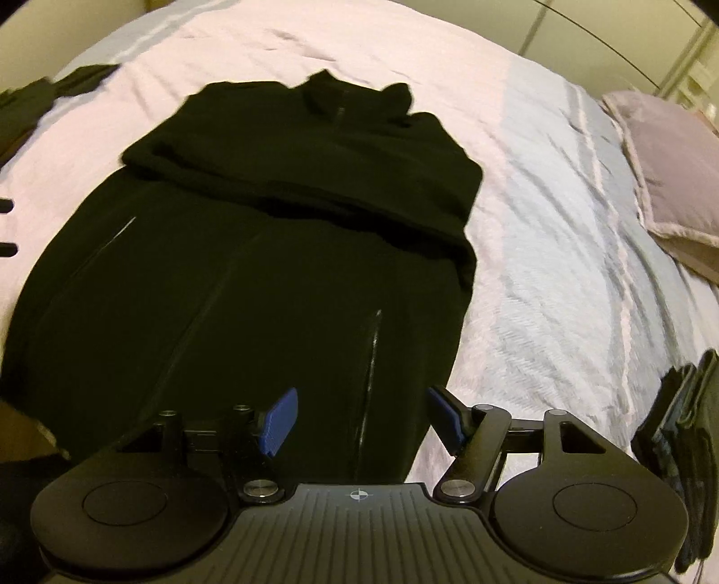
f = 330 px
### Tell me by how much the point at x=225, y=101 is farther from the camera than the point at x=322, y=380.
14.1 cm

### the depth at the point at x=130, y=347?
26.0 cm

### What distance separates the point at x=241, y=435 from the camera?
7.9 cm

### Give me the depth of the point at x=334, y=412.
27.5 cm

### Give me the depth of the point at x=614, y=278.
42.7 cm

